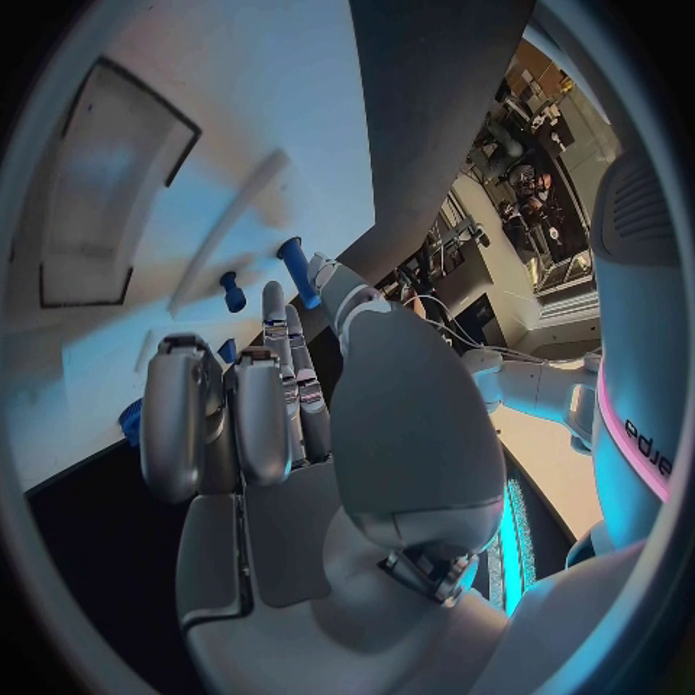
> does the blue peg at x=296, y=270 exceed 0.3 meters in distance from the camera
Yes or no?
No.
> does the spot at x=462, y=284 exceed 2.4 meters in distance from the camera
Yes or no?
No.
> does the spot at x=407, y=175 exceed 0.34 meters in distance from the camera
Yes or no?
No.
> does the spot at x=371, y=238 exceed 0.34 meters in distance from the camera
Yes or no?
No.
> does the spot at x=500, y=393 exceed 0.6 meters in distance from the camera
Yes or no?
No.
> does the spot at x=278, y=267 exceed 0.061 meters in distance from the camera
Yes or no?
Yes.
